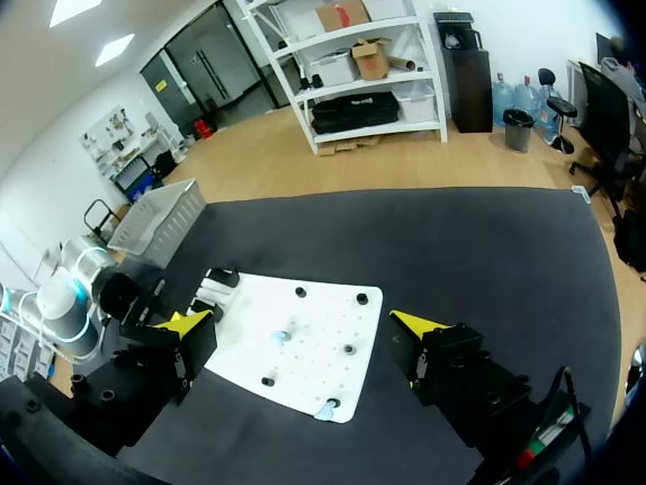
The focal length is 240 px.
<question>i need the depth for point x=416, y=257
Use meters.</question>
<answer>0.286</answer>
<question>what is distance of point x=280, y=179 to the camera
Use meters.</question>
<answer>1.975</answer>
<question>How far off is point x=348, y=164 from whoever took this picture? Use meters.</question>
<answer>1.795</answer>
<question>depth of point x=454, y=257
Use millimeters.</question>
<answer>266</answer>
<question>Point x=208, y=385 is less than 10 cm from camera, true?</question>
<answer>No</answer>
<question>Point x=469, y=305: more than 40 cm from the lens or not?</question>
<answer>No</answer>
